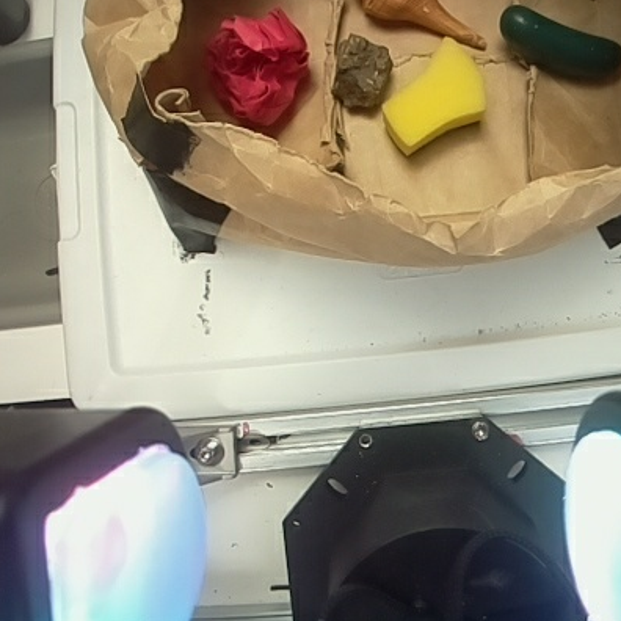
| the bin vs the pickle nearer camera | The bin |
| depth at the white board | 0.28 meters |
